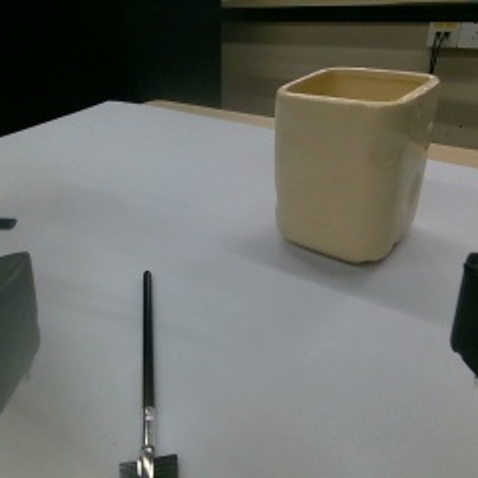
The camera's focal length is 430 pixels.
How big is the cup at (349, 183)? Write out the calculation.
Real size ~ 13.4 cm
Opposite edges: (344, 259), (359, 68)
Apparent size = sqrt((359 - 344)**2 + (259 - 68)**2) = 192 px
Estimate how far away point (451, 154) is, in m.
0.485
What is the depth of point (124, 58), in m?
1.089
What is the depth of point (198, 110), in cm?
72.4
